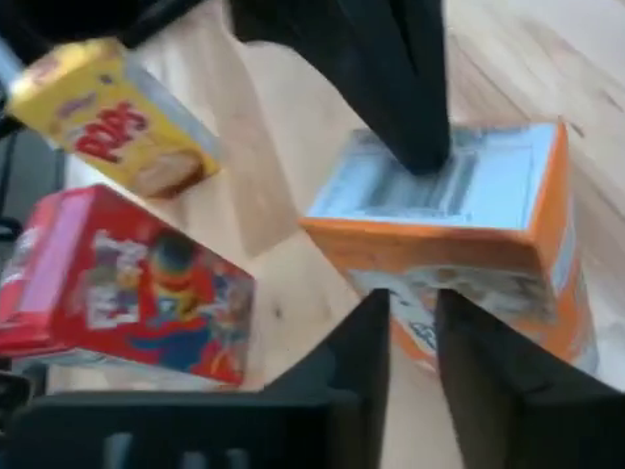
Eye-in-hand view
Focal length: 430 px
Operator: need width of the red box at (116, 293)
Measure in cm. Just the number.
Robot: 8
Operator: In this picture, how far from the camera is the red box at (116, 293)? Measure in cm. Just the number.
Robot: 19
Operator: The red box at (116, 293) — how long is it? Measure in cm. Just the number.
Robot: 13
